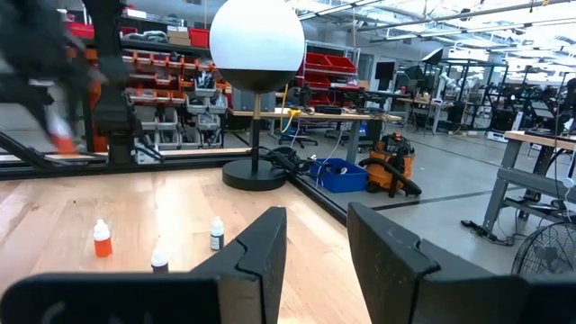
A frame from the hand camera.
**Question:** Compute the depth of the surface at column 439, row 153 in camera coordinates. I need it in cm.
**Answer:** about 471.3 cm

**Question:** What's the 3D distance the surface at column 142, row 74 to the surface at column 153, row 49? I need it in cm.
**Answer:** about 20.6 cm

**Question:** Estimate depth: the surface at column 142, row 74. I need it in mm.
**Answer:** about 2265 mm

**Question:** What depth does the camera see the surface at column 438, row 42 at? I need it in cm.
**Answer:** about 541.0 cm

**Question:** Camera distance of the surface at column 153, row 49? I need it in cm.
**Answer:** about 222.8 cm

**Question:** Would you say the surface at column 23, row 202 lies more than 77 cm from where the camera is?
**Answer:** no

